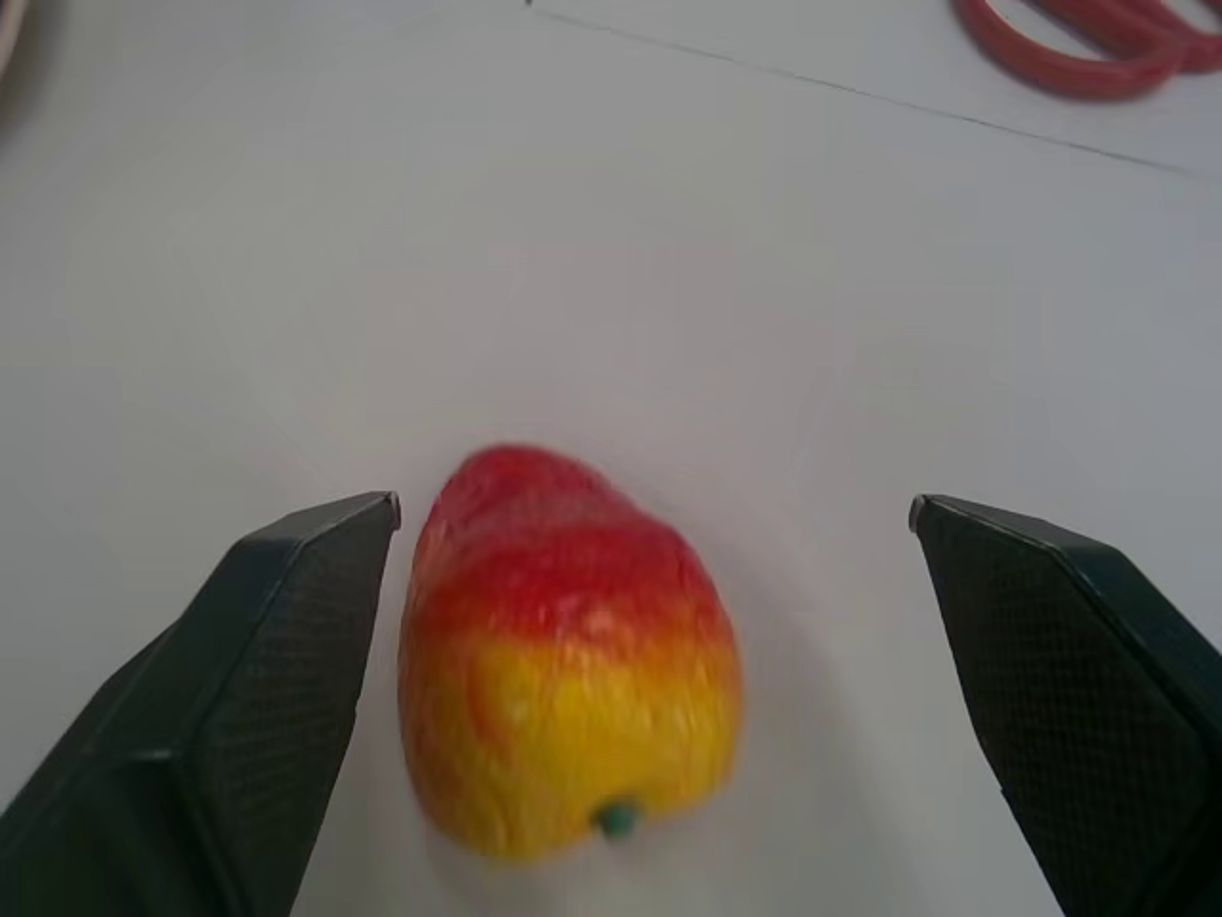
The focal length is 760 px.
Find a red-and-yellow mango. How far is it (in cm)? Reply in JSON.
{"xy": [564, 661], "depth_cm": 9.1}
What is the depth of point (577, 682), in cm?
9.0
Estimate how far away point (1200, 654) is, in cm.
6.1
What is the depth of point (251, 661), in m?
0.061
